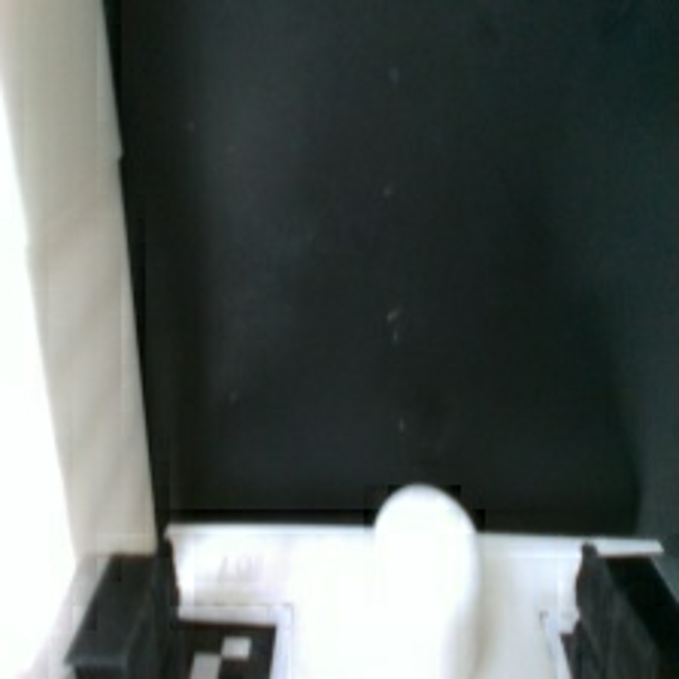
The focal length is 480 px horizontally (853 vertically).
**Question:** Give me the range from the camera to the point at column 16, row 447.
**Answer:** 7.9cm

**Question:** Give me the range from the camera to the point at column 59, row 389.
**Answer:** 8.0cm

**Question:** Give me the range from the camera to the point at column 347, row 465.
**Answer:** 11.2cm

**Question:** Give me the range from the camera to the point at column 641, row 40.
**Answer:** 8.8cm

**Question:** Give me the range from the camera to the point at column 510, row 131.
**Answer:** 9.3cm

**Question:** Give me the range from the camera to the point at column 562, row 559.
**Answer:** 10.4cm

